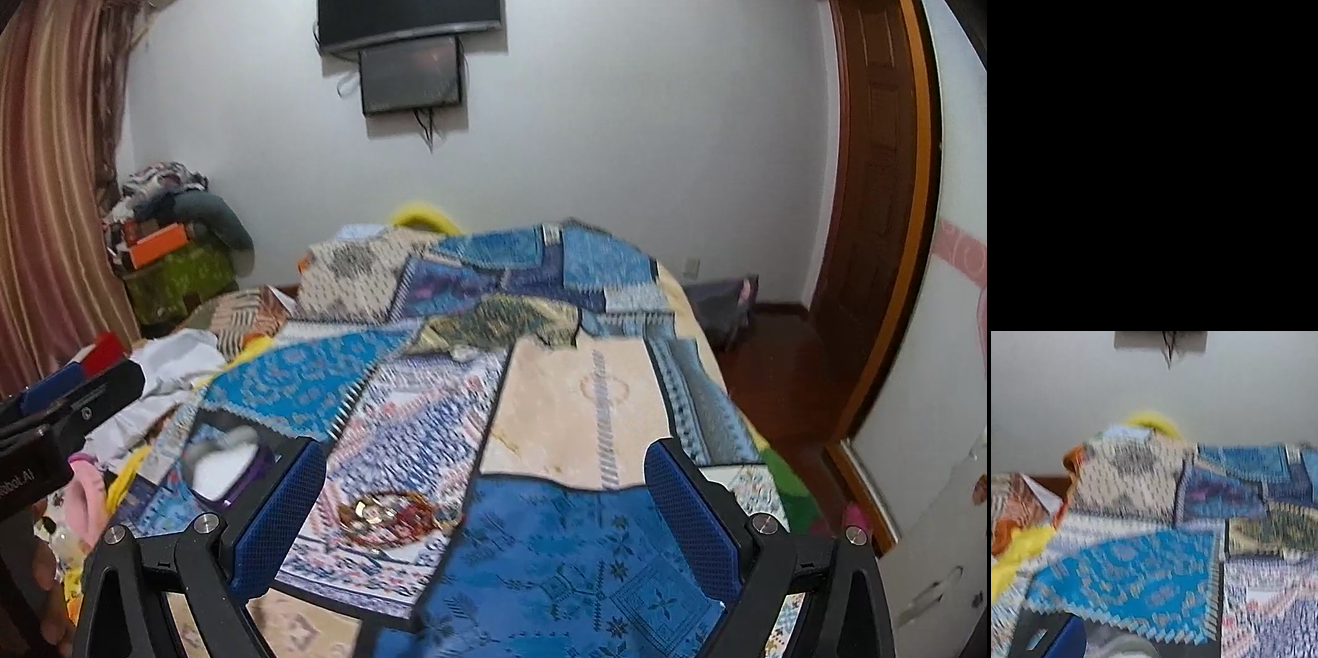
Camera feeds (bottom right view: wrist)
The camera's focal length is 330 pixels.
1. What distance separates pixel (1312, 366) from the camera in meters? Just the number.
1.36
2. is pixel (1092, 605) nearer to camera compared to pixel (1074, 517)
Yes.
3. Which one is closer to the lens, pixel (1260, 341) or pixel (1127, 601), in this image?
pixel (1127, 601)
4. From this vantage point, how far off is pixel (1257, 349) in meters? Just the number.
1.36
